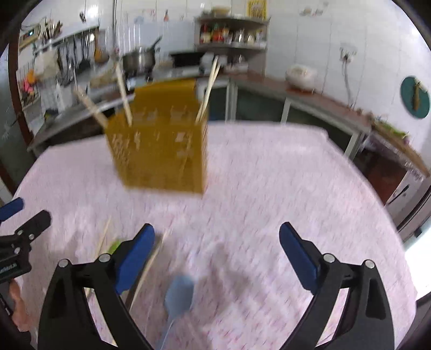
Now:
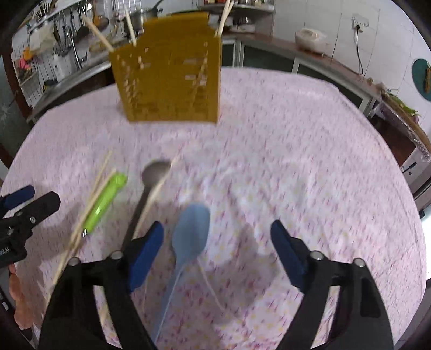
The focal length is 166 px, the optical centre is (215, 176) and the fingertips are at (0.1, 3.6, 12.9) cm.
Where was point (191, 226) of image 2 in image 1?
[180, 290]
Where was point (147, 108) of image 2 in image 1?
[140, 177]
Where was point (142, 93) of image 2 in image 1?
[136, 164]
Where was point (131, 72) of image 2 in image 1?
[125, 145]
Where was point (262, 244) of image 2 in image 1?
[237, 303]
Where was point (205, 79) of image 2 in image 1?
[191, 159]
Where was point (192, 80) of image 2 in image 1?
[179, 158]
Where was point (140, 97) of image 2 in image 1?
[134, 168]
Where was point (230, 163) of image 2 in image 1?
[212, 237]
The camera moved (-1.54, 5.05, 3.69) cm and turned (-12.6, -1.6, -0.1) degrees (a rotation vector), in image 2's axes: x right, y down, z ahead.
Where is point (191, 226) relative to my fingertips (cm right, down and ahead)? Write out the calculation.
In image 1: (180, 290)
Lens distortion: too large to triangulate
Depth ≈ 14.7 cm
Right of the camera ≈ -2.2 cm
Down from the camera ≈ 4.6 cm
Offset = (right, down, depth) - fingertips = (-2.2, 4.6, 14.7) - (0.1, 3.6, 12.9) = (-2.3, 1.0, 1.8) cm
Between the fingers? maybe
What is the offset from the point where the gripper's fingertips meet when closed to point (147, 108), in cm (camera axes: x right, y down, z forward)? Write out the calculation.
In image 1: (140, 177)
Lens distortion: too large to triangulate
Depth ≈ 22.2 cm
Right of the camera ≈ -10.4 cm
Down from the camera ≈ -10.3 cm
Offset = (right, down, depth) - fingertips = (-10.4, -10.3, 22.2) - (0.1, 3.6, 12.9) = (-10.5, -13.9, 9.3) cm
Between the fingers? no
